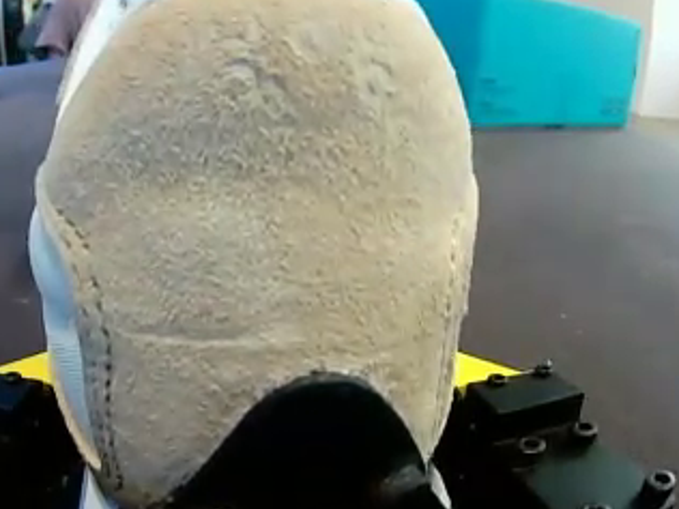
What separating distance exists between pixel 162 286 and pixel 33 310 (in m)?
0.14

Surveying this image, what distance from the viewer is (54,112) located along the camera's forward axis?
1.264 ft

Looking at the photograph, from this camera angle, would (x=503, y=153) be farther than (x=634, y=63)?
No

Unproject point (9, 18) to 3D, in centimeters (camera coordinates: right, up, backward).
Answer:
(-319.9, 226.0, -311.1)

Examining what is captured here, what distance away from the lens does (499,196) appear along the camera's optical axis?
11.29 inches

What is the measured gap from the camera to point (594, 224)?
0.26m

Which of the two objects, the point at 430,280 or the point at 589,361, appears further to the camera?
the point at 589,361

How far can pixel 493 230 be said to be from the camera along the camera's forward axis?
248 millimetres

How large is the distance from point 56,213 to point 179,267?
0.02m

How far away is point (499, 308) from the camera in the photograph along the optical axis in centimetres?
18.9

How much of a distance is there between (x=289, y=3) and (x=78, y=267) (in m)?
0.04

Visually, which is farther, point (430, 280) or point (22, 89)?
point (22, 89)

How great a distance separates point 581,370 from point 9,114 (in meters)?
0.53

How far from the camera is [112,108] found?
4.6 centimetres

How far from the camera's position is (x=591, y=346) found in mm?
169

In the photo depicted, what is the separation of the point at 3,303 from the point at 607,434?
0.773ft

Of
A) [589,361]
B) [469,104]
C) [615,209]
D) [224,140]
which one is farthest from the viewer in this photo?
[469,104]

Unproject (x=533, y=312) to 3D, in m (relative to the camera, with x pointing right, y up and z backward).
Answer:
(0.087, -0.028, -0.188)

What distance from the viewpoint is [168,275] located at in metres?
0.05

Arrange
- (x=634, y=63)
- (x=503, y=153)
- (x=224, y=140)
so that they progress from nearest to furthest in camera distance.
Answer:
1. (x=224, y=140)
2. (x=503, y=153)
3. (x=634, y=63)

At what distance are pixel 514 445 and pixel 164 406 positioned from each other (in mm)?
60

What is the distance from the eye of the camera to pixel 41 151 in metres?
0.29

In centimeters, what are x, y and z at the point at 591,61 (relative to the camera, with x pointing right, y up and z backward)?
(30.4, 20.4, -43.3)
